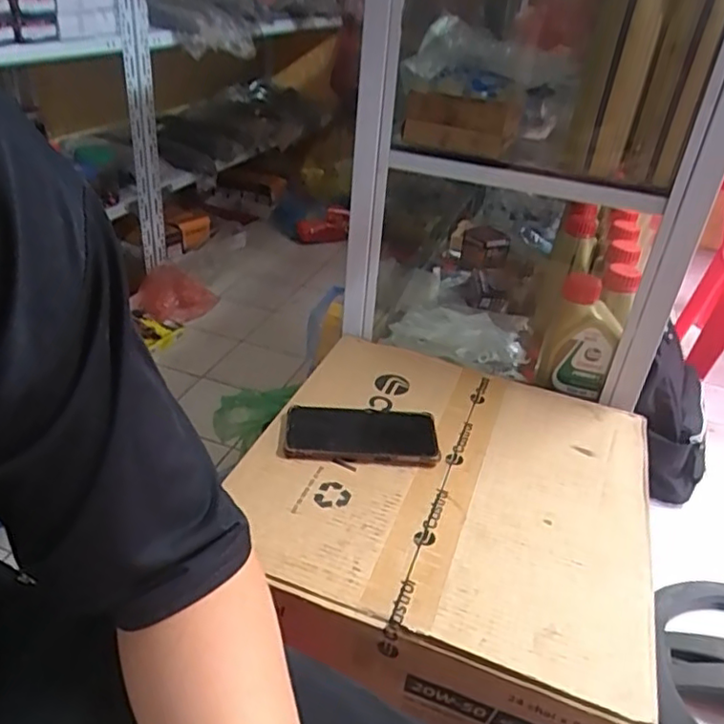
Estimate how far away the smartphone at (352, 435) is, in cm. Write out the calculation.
Opposite edges: (284, 431), (437, 440)
Physical size across the line of sight ≈ 16.8 cm
Apparent size = sqrt((437 - 284)^2 + (440 - 431)^2) = 153 px
Focal length ≈ 610 px
Depth = focal length * physical size / apparent size = 610 * 16.8 / 153 = 67.0 cm
